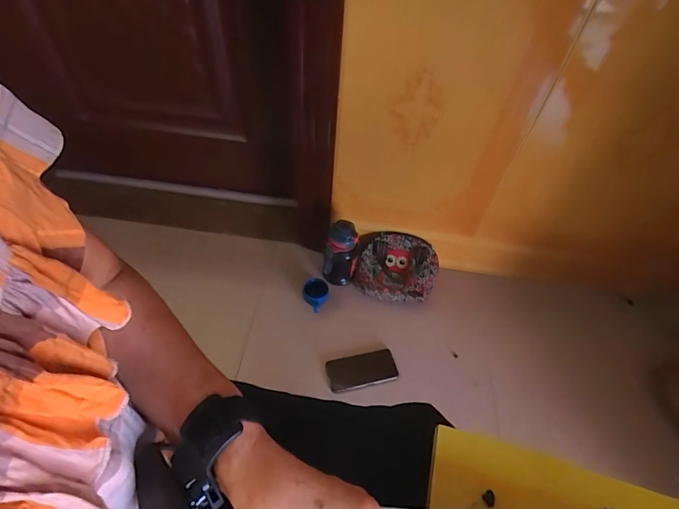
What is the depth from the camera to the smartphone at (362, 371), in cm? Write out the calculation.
Edges: (326, 378), (395, 363)
Actual span parallel to the image plane ≈ 16.3 cm
Apparent span = √((395 − 326)² + (378 − 363)²) = 71 px
Focal length ≈ 390 px
Depth = focal length × actual span / apparent span = 390 × 16.3 / 71 = 89.5 cm
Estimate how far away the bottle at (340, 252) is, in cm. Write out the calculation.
Edges: (344, 219), (337, 286)
Actual span parallel to the image plane ≈ 16.7 cm
Apparent span = √((344 − 337)² + (286 − 219)²) = 67 px
Depth = focal length × actual span / apparent span = 390 × 16.7 / 67 = 97.2 cm
